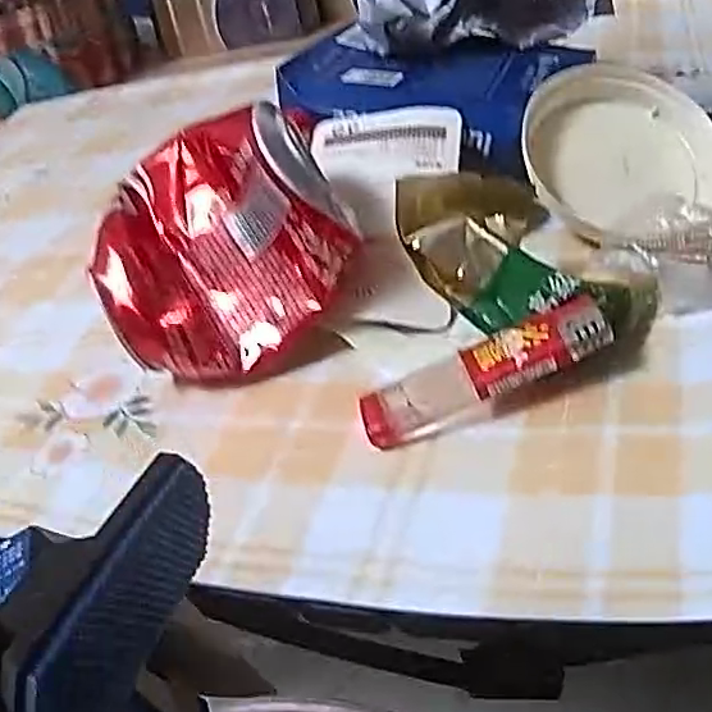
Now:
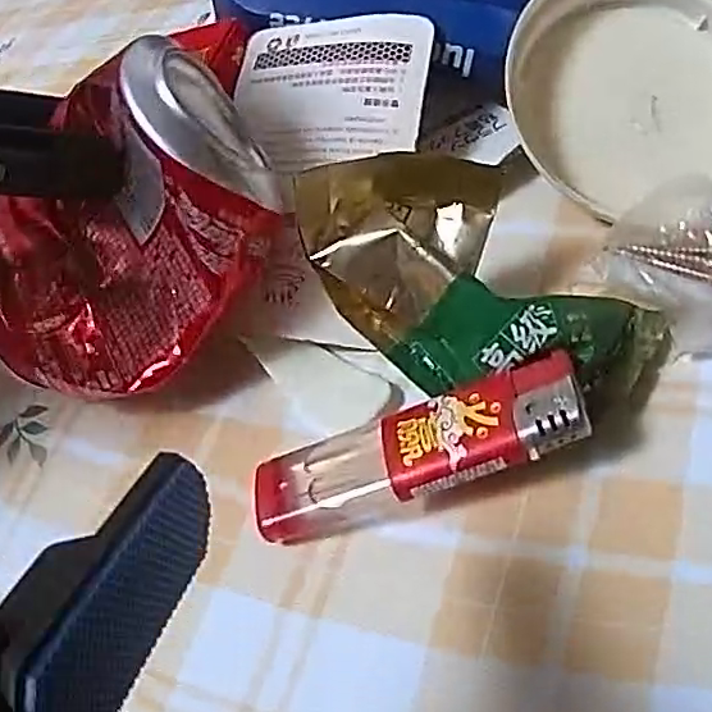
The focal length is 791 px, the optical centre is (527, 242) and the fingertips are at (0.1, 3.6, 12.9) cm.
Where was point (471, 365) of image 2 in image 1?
[522, 310]
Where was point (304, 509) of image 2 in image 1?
[402, 416]
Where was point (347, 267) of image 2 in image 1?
[431, 246]
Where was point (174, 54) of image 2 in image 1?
[282, 118]
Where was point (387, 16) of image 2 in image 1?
[427, 108]
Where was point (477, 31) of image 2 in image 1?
[492, 122]
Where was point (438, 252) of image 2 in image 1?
[494, 234]
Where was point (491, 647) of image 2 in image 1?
[556, 488]
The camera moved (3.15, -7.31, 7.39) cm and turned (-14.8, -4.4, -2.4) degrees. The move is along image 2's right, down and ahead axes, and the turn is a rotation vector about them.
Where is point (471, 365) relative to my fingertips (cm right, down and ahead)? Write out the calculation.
In image 1: (522, 310)
Lens distortion: small
Corrected for the turn = (522, 310) rotated by (14.8, 4.4, 2.4) degrees = (585, 105)
Parallax in y = 105 - 365 = -260 px
Pixels from centre = 105 - 242 = -137 px
Depth = (focal length * move down - pixels from centre * move ahead) / parallax = (791 * (-7.31) - (-137) * 7.39) / (-260) = (-5782.21 - (-1012.43)) / (-260) = -4769.78 / (-260) = 18.3 cm
Right of the camera = (x - centre x) * depth / focal length = (471 - 527) * 18.3 / 791 = -1.3 cm
Down from the camera = (y - centre y) * depth / focal length = (365 - 242) * 18.3 / 791 = 2.8 cm
From the fingertips = (right, down, depth) - fingertips = (-1.3, 2.8, 18.3) - (0.1, 3.6, 12.9) = (-1.4, -0.8, 5.4) cm
Between the fingers? no
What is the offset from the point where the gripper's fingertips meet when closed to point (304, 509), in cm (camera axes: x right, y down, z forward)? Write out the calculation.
In image 1: (402, 416)
Lens distortion: significant, but it mostly cancels in the depth
Corrected for the turn = (402, 416) rotated by (14.8, 4.4, 2.4) degrees = (463, 204)
Parallax in y = 204 - 509 = -305 px
Pixels from centre = 204 - 242 = -38 px
Depth = (focal length * move down - pixels from centre * move ahead) / parallax = (791 * (-7.31) - (-38) * 7.39) / (-305) = (-5782.21 - (-280.82)) / (-305) = -5501.39 / (-305) = 18.0 cm
Right of the camera ≈ -5.5 cm
Down from the camera ≈ 6.5 cm
From the fingertips = (right, down, depth) - fingertips = (-5.5, 6.5, 18.0) - (0.1, 3.6, 12.9) = (-5.6, 2.9, 5.1) cm
Between the fingers? no
